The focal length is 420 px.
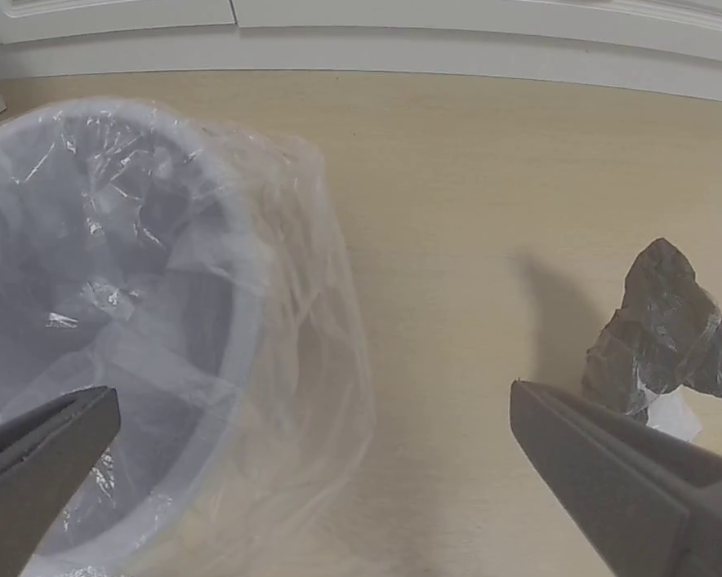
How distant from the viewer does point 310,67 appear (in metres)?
0.50

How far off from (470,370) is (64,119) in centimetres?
36.0

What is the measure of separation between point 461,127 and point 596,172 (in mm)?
169

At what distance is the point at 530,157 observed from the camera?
46.0 cm

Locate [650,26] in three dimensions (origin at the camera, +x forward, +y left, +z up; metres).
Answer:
(0.390, -0.357, 0.283)

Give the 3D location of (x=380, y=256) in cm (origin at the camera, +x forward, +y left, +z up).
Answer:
(41.9, -1.9, 3.1)

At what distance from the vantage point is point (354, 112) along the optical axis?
19.08 inches

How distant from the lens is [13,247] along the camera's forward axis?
7.78 inches

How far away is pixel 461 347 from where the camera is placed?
0.39 meters

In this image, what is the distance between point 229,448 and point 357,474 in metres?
0.24

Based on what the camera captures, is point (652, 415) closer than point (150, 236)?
No

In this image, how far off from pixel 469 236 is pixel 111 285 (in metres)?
0.33

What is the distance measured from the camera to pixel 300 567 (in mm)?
323

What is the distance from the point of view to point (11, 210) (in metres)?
0.19

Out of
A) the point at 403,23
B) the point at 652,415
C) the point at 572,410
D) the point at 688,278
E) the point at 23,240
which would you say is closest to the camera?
the point at 572,410

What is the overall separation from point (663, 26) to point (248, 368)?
57.2 cm

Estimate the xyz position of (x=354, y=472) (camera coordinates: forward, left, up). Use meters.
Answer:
(0.351, 0.003, -0.153)

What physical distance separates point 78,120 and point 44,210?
6.1 cm

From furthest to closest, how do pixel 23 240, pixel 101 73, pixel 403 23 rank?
pixel 101 73, pixel 403 23, pixel 23 240

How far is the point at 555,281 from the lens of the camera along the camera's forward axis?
0.41 meters

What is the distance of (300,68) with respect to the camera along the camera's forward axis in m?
0.51

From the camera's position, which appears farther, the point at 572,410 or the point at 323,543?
the point at 323,543
